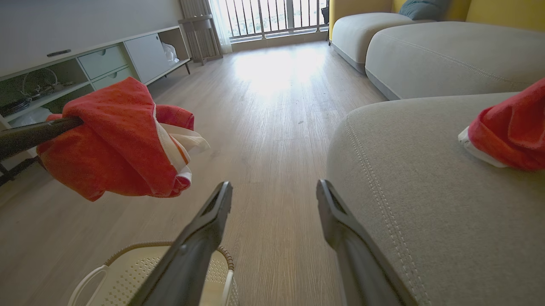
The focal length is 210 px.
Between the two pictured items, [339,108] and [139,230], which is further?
[339,108]

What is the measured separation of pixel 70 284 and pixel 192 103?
1240mm

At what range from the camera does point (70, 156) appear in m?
0.191

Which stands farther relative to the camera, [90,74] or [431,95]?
[90,74]

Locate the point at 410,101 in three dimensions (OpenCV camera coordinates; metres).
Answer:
(0.276, -0.102, 0.414)

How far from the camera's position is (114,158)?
0.214 metres

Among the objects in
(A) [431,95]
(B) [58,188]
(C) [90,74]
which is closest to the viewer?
(A) [431,95]

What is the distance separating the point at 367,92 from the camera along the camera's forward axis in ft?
4.322

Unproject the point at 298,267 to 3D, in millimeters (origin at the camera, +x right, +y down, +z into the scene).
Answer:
(67, 288, 524)

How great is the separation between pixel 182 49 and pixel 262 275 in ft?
7.690

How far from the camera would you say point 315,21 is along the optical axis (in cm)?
304.9

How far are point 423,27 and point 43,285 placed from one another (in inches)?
71.22

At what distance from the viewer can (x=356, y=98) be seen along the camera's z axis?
127.0 centimetres

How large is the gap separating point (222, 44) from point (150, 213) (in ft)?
9.147

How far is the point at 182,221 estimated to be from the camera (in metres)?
0.685

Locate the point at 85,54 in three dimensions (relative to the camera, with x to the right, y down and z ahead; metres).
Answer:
(-1.041, -0.552, 1.141)

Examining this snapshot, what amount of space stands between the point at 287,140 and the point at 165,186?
802 millimetres

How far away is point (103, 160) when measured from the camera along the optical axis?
0.208 meters

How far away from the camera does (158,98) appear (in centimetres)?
176.3

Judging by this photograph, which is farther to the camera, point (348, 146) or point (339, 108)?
point (339, 108)

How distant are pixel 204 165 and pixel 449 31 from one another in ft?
3.901

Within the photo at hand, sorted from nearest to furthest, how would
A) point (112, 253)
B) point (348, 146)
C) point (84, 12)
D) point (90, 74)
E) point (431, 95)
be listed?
point (348, 146) → point (112, 253) → point (431, 95) → point (90, 74) → point (84, 12)

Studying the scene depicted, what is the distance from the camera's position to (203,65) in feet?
8.555
